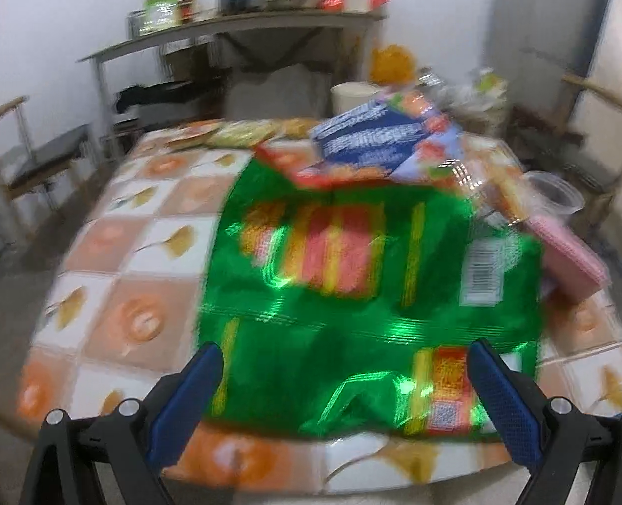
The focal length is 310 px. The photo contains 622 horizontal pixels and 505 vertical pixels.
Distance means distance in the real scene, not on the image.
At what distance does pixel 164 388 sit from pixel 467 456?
174 millimetres

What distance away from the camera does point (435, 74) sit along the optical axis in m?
1.86

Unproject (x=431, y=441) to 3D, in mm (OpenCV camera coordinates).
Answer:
(70, 116, 150)

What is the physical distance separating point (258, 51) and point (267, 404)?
2045 millimetres

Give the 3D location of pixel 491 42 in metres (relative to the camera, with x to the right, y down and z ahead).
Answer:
(1.200, -1.501, 1.474)

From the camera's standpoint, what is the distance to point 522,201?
0.22 metres

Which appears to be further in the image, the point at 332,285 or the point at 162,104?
the point at 162,104

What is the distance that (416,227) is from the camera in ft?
0.60

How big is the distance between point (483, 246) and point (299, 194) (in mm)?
119

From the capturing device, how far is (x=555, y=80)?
1.17 metres

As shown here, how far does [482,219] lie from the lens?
0.533 ft

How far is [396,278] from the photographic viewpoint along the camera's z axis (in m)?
0.19

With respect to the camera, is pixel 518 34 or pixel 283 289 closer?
pixel 283 289

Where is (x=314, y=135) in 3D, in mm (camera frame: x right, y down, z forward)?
(1, -113, 280)

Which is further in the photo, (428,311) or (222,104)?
(222,104)

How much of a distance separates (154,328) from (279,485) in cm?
15.3

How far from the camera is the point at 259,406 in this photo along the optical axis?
15.3 centimetres

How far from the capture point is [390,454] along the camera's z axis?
14.8 cm

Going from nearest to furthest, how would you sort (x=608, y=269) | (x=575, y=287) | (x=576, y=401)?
(x=576, y=401), (x=575, y=287), (x=608, y=269)

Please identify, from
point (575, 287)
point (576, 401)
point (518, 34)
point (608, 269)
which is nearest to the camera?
point (576, 401)

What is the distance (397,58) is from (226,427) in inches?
77.70

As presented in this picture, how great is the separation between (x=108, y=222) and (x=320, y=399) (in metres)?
0.34

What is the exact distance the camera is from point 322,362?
0.17 metres
